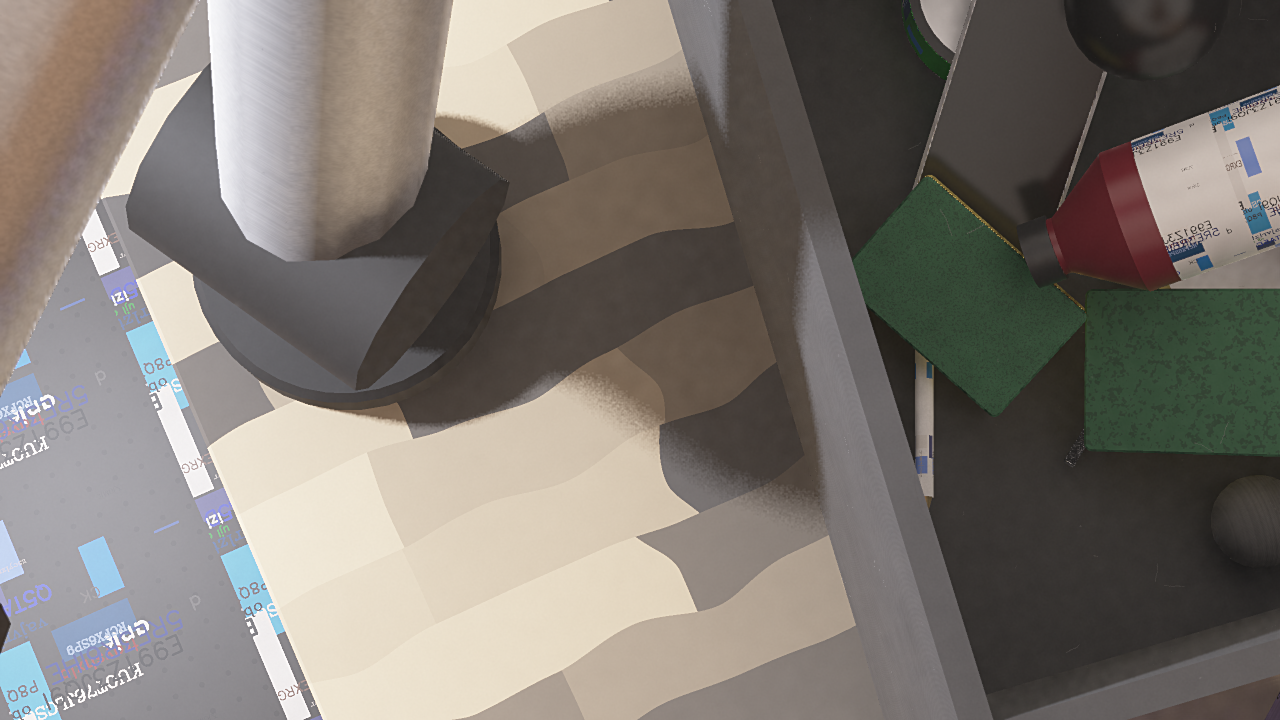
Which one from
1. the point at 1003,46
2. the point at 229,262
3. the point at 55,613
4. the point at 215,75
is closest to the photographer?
the point at 215,75

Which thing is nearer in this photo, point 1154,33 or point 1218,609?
point 1154,33

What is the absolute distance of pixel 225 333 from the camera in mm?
1035

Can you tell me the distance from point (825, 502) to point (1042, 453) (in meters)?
0.110

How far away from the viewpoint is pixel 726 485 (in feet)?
3.491

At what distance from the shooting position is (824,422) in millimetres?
966

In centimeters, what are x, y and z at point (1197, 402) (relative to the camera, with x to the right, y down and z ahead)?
(25.0, 1.9, 101.6)

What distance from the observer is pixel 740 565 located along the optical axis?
105.9 centimetres

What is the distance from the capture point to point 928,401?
1.047 meters

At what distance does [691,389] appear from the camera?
3.512ft

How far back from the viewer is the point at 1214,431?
1013 mm

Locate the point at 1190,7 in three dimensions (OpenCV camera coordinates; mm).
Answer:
(235, -150, 963)

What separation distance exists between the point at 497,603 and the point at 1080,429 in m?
0.287

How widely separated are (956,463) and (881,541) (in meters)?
0.177

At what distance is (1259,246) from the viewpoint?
969mm

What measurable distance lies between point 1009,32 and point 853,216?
0.374ft

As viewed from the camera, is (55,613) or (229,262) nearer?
(229,262)

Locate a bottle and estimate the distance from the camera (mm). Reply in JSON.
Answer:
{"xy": [1169, 202], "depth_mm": 960}
